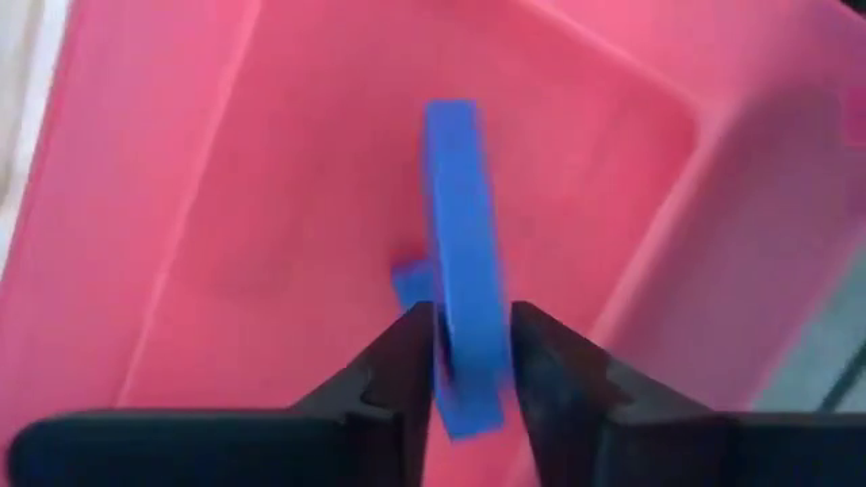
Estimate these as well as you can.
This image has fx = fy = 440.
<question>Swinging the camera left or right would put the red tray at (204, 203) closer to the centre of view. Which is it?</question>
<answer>left</answer>
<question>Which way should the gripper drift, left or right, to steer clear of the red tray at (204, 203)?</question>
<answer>right</answer>
